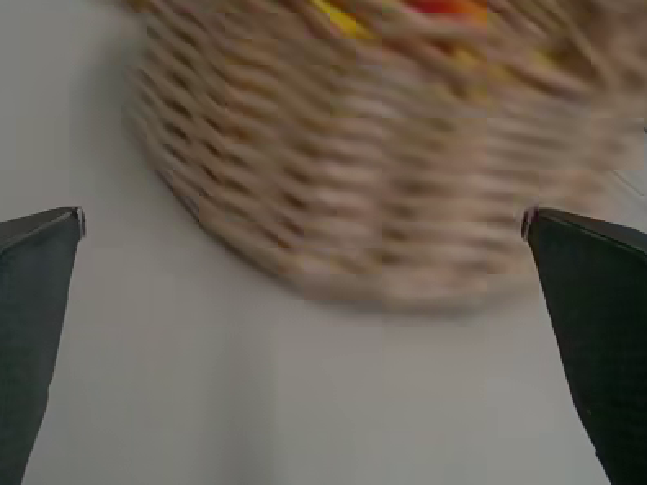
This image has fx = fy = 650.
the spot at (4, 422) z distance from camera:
3 inches
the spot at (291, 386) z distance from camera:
8 inches
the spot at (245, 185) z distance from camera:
8 inches
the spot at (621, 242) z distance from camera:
3 inches
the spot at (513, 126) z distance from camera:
7 inches
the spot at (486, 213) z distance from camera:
8 inches
